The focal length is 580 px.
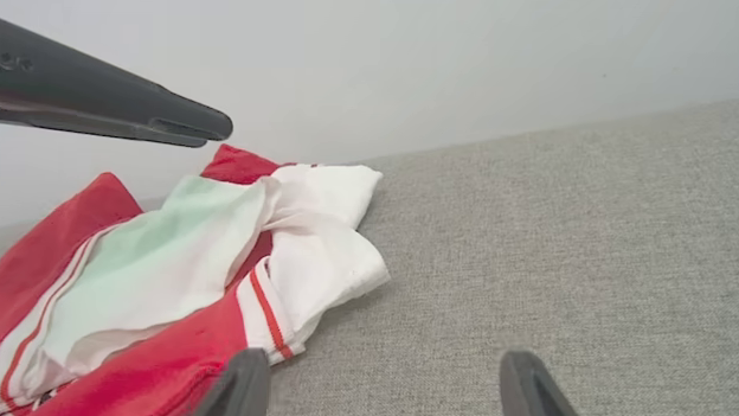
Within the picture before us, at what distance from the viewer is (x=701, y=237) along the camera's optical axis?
0.759 ft

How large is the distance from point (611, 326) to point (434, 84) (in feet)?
1.347

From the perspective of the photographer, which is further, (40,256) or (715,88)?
(715,88)

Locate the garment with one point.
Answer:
[13, 398]

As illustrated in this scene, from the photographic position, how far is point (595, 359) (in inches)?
7.48

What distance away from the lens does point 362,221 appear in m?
0.312

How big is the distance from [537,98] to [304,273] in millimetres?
403

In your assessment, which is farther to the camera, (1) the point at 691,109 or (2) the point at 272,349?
(1) the point at 691,109

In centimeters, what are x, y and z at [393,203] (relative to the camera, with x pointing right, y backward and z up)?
(1.4, -32.2, 0.2)

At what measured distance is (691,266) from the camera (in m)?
0.219

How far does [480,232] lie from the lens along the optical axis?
0.272m

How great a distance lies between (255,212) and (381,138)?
1.144 ft

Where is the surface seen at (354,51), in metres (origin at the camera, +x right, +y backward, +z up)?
(-0.013, -0.577, 0.143)

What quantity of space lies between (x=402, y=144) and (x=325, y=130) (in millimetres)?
80

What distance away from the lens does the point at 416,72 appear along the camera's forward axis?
1.894 ft

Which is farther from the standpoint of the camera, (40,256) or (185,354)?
(40,256)

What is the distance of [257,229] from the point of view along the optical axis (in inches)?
11.02

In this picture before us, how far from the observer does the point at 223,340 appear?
221mm
